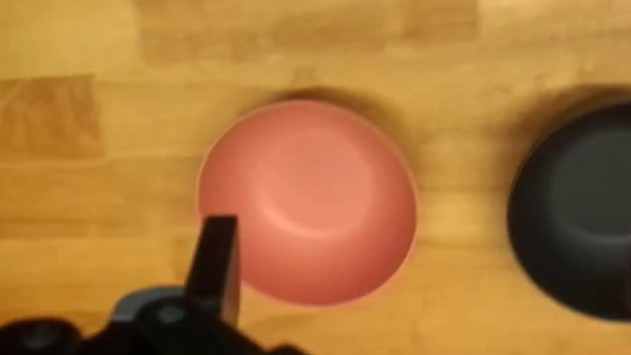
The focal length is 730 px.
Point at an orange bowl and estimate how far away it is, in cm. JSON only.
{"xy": [310, 192], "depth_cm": 62.3}
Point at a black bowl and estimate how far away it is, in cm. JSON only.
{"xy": [618, 182], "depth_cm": 56.5}
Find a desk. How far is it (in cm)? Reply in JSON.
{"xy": [454, 57], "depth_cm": 56.3}
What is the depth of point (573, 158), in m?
0.567
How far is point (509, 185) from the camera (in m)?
0.589
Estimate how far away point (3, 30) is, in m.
0.630
